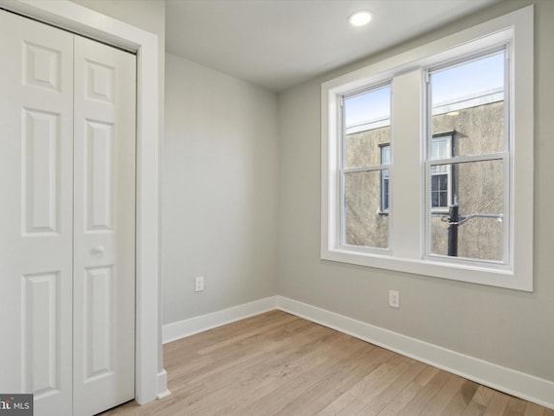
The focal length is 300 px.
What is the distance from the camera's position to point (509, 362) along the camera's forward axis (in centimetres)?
186

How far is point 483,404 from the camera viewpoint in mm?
1724

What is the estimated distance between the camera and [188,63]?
8.67ft

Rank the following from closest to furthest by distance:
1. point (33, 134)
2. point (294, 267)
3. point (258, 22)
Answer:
1. point (33, 134)
2. point (258, 22)
3. point (294, 267)

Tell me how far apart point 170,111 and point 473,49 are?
2.33 meters

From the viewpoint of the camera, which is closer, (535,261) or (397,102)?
(535,261)

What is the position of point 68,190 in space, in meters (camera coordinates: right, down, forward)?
(-1.07, -0.09, 1.55)

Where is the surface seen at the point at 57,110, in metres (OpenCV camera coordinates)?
(-1.10, -0.49, 1.51)

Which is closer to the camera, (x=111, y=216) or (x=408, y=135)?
(x=111, y=216)

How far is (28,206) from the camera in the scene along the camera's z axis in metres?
1.45

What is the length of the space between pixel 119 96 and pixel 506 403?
112 inches

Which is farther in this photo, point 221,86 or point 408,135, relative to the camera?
point 221,86

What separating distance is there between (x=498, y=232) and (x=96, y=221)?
8.19 feet

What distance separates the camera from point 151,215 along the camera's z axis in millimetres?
1778

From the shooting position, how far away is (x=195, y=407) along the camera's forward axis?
5.54 feet

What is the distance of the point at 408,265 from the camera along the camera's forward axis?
2323mm

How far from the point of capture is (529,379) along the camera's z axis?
1776 mm

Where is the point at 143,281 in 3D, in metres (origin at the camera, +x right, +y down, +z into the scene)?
(-0.78, 0.42, 1.75)

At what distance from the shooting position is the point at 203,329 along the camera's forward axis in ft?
8.95

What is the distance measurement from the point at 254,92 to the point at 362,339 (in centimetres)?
261

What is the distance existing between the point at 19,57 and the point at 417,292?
9.16ft

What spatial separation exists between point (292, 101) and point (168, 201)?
1683 mm

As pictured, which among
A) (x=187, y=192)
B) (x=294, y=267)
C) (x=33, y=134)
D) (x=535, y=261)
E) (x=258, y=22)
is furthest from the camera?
(x=294, y=267)
